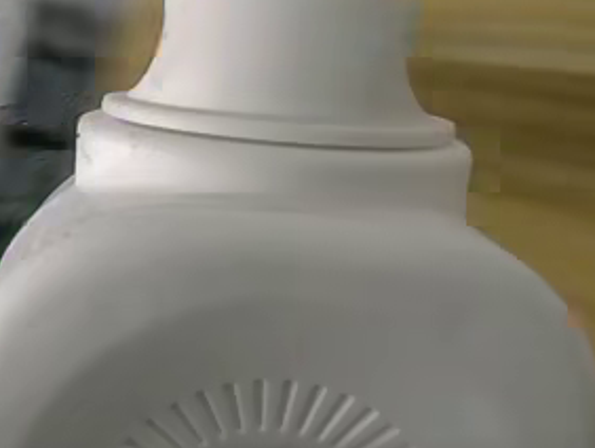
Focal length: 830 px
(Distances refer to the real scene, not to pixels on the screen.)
- What's the straight distance from point (x=260, y=176) over to point (x=330, y=3)?
- 0.6 in
- is point (x=260, y=176) further away than 2 in from cam
- yes
- Let me know the depth of point (x=269, y=282).
- 2.5 in
- How far would I have to move to get from point (x=269, y=282) to point (x=412, y=377) in a straight line?
- 0.5 in
- Using depth, how far is point (x=306, y=85) from point (x=83, y=353)?
- 1.1 in
- Tell me how far into the scene point (x=399, y=36) sits, measured from the camera.
- 2.9 in
- Tell me how far into the scene point (x=412, y=377) sits, measured from the camera.
- 2.6 in
- Range to point (x=330, y=3)?
- 2.7 in
